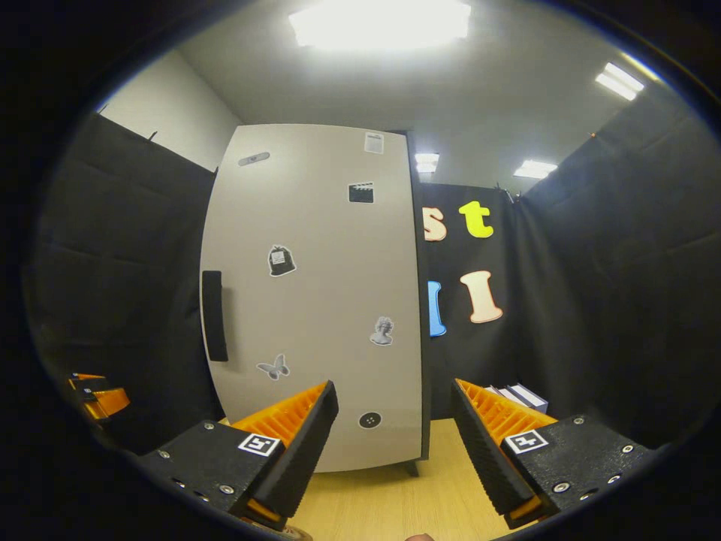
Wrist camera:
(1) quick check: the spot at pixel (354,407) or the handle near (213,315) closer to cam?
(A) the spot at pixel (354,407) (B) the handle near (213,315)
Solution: B
